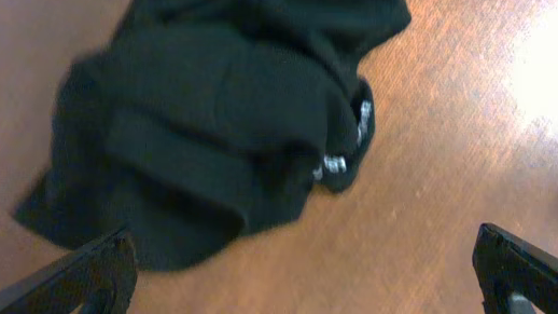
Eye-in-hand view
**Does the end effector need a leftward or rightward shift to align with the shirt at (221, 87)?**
left

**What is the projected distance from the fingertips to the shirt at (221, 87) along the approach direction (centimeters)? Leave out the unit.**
15.0

